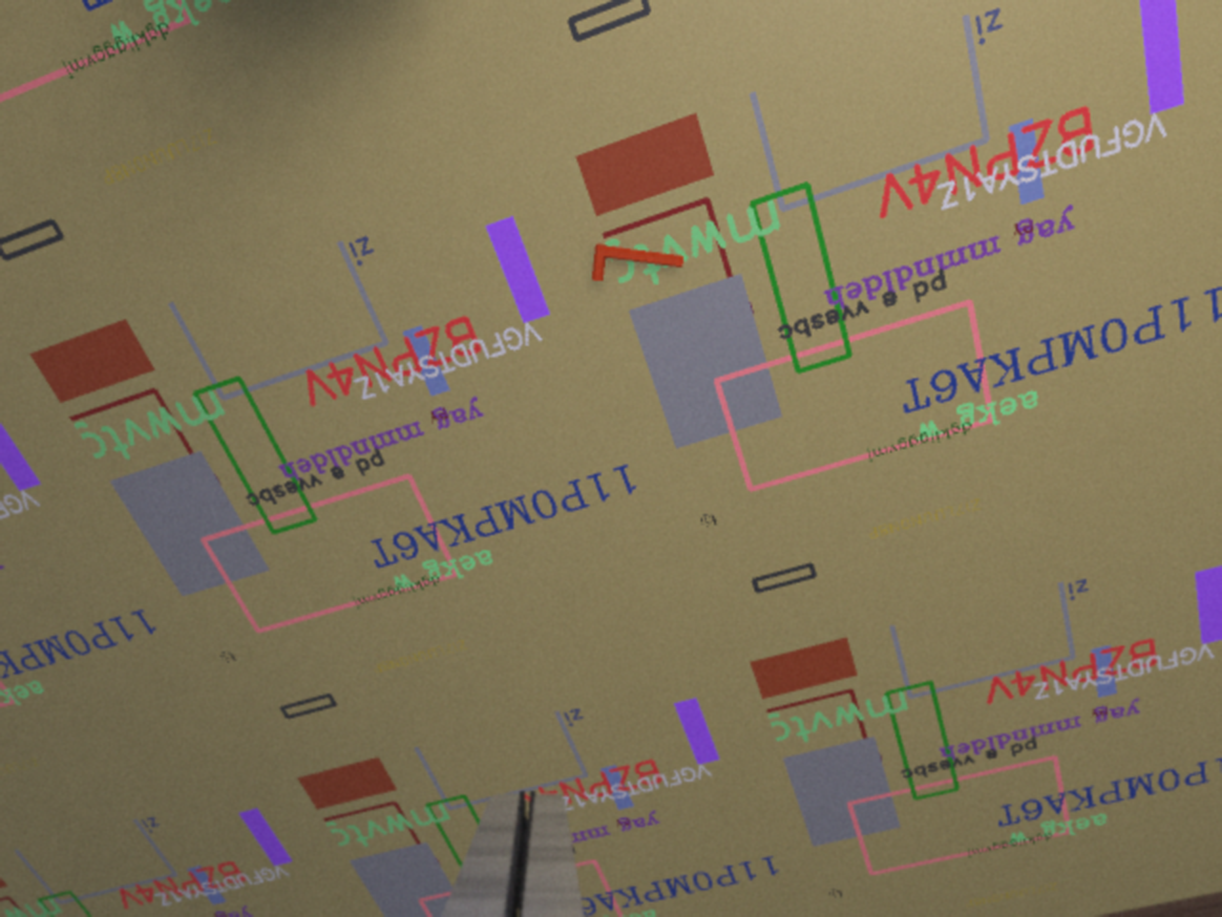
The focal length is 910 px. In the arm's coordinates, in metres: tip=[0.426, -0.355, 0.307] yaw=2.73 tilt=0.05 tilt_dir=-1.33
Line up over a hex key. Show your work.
Hex key: at (631, 256)
Going straight down, the gripper lands at: (605, 289)
Error right in the image ≈ 0.010 m
Error up in the image ≈ 0.013 m
Image right, in the arm's axes = (cos(yaw), sin(yaw)) = (cos(2.73), sin(2.73)) = (-0.916, 0.400)
Image up, in the arm's axes = (-sin(yaw), cos(yaw)) = (-0.400, -0.916)
Move = error right · image right + error up · image up = 0.010 · (-0.916, 0.400) + 0.013 · (-0.400, -0.916) = (-0.014, -0.008) m
Goal = tip + move = (0.426, -0.355) + (-0.014, -0.008) = (0.412, -0.363) m
Length of the move = √((-0.014)² + (-0.008)²) = 0.016 m
Lined up before moving (within 0.02 m)? 0.016 < 0.02, so yes
